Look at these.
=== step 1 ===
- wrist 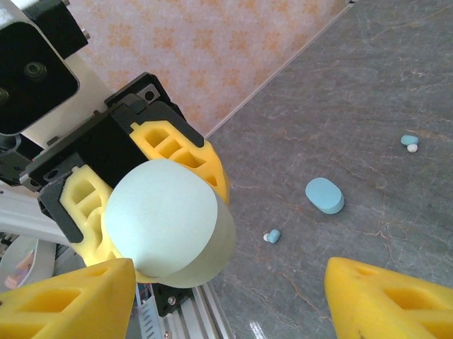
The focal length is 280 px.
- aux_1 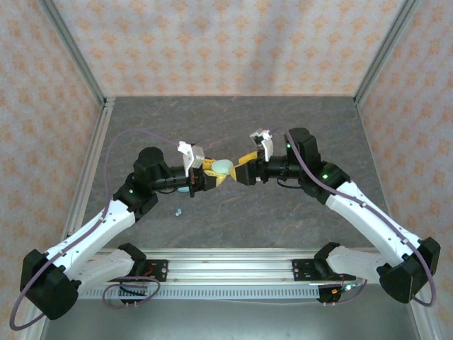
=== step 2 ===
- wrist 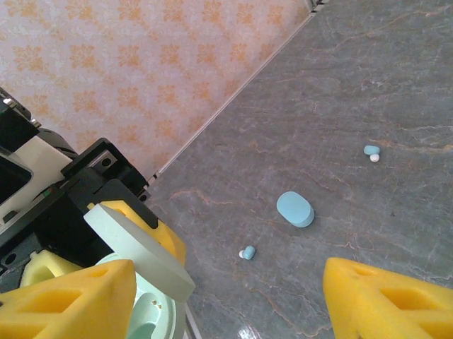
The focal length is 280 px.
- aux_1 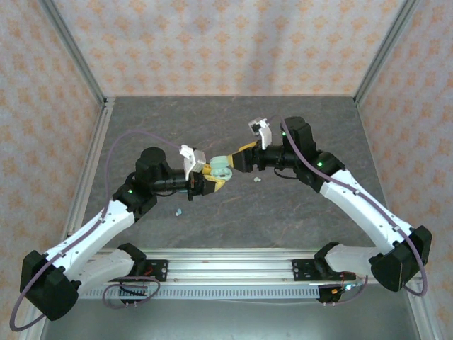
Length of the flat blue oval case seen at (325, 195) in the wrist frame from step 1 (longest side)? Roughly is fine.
61 mm

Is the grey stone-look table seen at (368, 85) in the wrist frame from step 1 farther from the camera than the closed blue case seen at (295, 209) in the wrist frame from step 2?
yes

